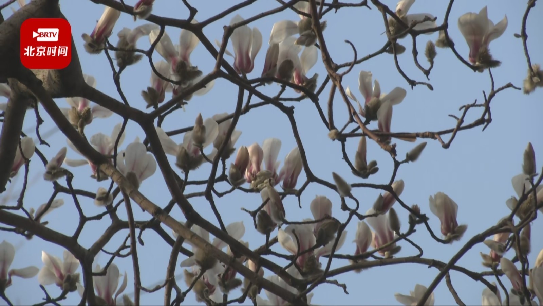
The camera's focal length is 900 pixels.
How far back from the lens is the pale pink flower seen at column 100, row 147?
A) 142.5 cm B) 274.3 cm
A)
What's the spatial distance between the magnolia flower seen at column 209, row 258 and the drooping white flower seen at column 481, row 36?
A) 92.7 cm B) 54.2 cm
B)
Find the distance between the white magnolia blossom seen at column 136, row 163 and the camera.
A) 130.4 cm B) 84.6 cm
A)
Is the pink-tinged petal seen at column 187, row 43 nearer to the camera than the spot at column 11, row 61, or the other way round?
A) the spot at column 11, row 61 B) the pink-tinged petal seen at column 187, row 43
A)
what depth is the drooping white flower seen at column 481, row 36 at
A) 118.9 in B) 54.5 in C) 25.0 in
B)
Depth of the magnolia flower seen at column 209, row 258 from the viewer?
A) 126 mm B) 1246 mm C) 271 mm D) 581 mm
B)
